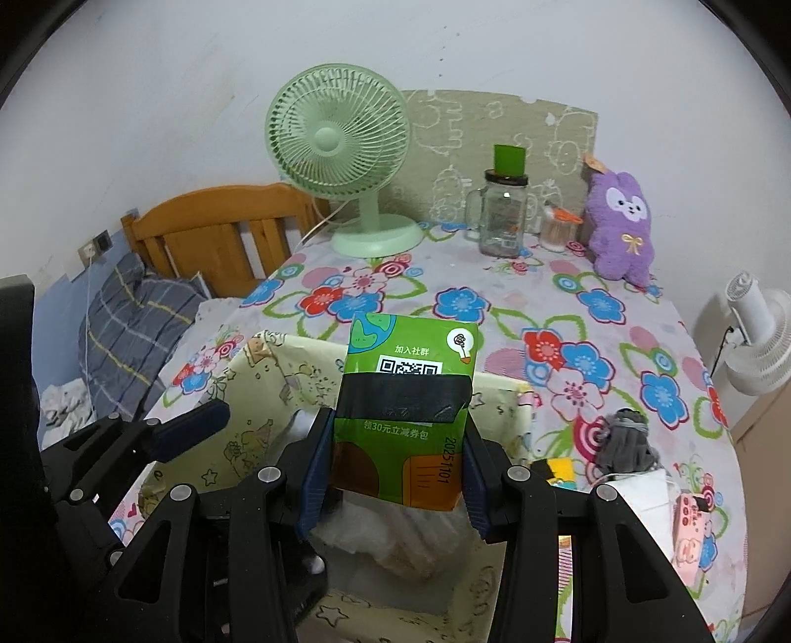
Locate the green desk fan in 3D relative to the camera. Output x, y, z in inches, where the axes are x right, y down, z forward.
Answer: -2.9, -11.1, 12.7
